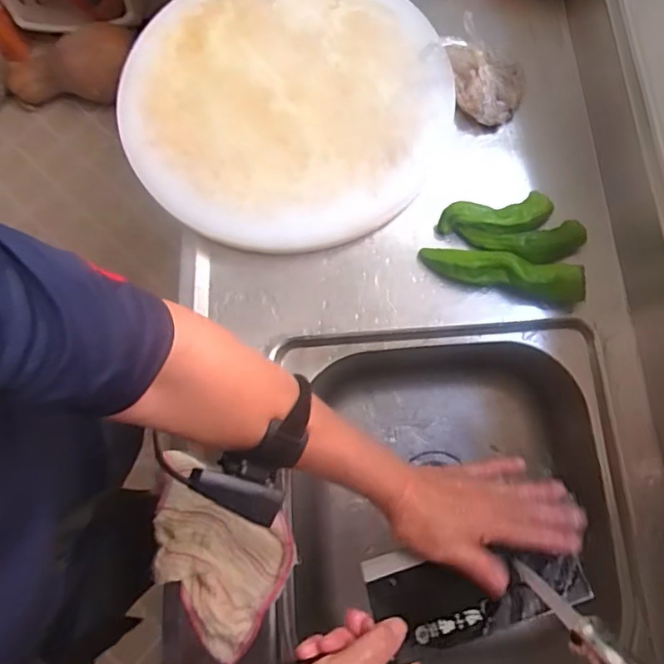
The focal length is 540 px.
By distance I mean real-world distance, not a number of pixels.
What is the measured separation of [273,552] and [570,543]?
285 mm

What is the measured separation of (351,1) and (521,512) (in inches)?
25.51

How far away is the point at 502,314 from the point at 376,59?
363 mm

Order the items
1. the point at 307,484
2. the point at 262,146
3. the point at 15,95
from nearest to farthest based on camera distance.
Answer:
the point at 262,146 < the point at 307,484 < the point at 15,95

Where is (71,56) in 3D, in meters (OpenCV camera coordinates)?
(-0.710, -0.766, 1.482)

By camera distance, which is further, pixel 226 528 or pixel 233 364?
pixel 226 528

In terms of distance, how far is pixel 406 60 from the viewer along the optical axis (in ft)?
2.088

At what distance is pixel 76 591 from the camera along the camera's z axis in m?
0.626

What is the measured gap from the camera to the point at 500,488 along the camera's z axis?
513 millimetres

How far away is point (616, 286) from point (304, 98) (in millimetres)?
455

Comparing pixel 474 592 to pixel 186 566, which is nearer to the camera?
pixel 474 592

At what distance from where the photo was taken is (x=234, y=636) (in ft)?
1.835

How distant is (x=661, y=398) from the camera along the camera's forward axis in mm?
639

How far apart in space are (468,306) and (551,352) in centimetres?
11.0

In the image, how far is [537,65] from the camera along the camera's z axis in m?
0.699

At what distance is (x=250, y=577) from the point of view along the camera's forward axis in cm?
57.6

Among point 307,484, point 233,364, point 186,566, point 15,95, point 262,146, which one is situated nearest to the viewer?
point 233,364

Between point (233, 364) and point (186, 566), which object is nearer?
point (233, 364)

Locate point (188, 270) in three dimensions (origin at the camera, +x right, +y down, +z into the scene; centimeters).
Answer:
(-17.1, -8.0, 67.6)

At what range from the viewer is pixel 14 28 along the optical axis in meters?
1.567

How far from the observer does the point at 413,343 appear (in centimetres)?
62.1

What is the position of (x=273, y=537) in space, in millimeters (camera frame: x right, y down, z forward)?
(-54, 201, 577)

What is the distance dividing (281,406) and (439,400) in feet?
1.316
